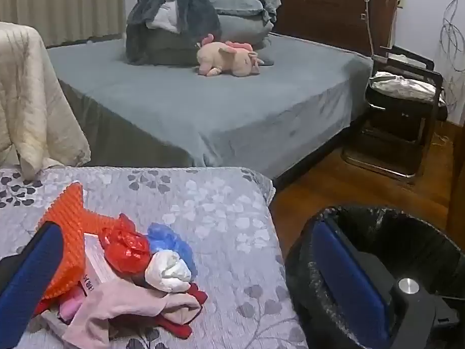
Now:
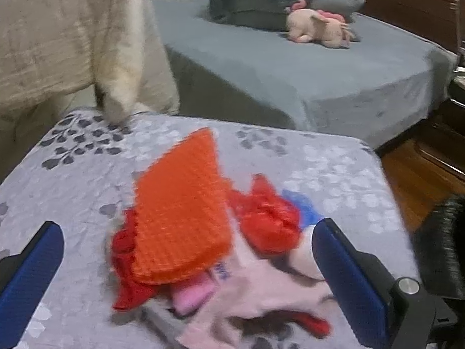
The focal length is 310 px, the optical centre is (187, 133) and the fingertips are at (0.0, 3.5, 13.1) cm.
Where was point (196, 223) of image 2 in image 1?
[64, 254]
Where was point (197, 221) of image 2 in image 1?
[64, 253]
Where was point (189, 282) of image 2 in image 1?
[67, 296]
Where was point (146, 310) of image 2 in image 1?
[46, 320]
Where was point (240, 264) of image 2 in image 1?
[99, 282]
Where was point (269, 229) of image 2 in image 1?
[121, 256]
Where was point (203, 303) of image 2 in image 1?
[76, 311]
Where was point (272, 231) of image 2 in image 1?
[122, 257]
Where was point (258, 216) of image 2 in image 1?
[116, 246]
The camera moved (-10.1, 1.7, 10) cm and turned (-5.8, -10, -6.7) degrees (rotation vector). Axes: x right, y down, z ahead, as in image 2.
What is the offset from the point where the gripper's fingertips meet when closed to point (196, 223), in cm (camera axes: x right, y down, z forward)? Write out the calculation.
Same point in image 1: (64, 254)
Lens distortion: too large to triangulate
Estimated depth ≈ 23.7 cm
Right of the camera = (x − centre x) × depth ÷ focal length = (196 − 187) × 23.7 ÷ 310 = 0.7 cm
Down from the camera = (y − centre y) × depth ÷ focal length = (223 − 133) × 23.7 ÷ 310 = 6.9 cm
From the fingertips = (right, down, depth) − fingertips = (0.7, 6.9, 23.7) − (0.0, 3.5, 13.1) = (0.7, 3.4, 10.6) cm
Between the fingers? no
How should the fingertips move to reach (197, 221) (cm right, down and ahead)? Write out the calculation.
Same point in image 1: (64, 253)
Lens distortion: too large to triangulate
Estimated depth ≈ 23.8 cm
Right of the camera ≈ 0.8 cm
Down from the camera ≈ 7.0 cm
From the fingertips = (right, down, depth) − fingertips = (0.8, 7.0, 23.8) − (0.0, 3.5, 13.1) = (0.8, 3.5, 10.7) cm
Between the fingers? no
